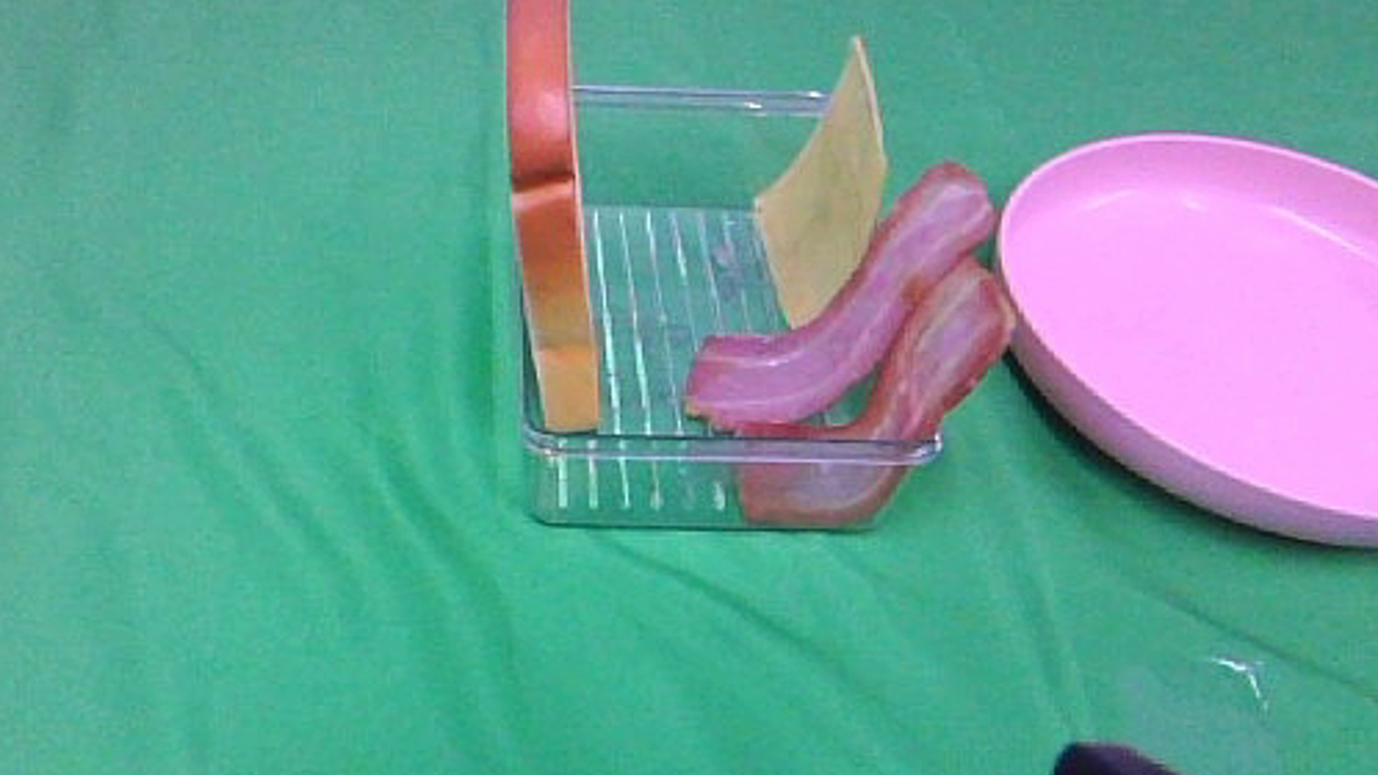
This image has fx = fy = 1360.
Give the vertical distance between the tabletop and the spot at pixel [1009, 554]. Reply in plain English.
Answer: Its height is 0 mm.
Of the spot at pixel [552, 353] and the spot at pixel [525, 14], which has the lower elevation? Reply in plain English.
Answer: It's the spot at pixel [552, 353].
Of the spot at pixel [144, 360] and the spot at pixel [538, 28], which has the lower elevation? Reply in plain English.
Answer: The spot at pixel [144, 360] is lower.
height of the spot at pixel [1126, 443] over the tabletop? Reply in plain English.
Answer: It's 20 mm up.
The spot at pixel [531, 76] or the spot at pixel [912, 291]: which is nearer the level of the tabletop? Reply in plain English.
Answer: The spot at pixel [912, 291] is lower.
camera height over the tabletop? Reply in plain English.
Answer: It's 360 mm up.
